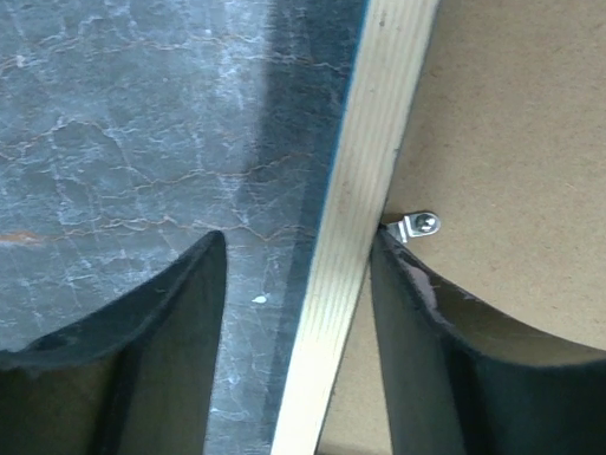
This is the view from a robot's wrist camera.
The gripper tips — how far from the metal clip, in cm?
3.8 cm from the fingertips.
